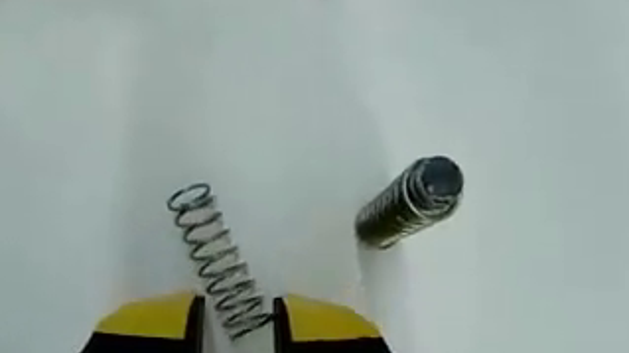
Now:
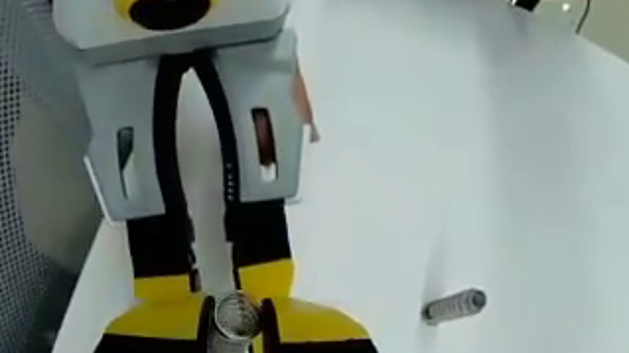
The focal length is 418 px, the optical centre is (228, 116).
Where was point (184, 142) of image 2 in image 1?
out of view
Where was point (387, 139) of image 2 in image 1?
out of view
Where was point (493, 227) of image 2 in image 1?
out of view
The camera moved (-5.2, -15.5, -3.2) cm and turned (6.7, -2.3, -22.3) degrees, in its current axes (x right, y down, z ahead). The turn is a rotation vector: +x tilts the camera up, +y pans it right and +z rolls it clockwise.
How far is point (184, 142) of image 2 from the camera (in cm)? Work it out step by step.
Same point in image 1: out of view, so can't triangulate
Estimated depth ≈ 29.3 cm
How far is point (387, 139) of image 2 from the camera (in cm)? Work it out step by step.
Same point in image 1: out of view, so can't triangulate
Estimated depth ≈ 30.2 cm
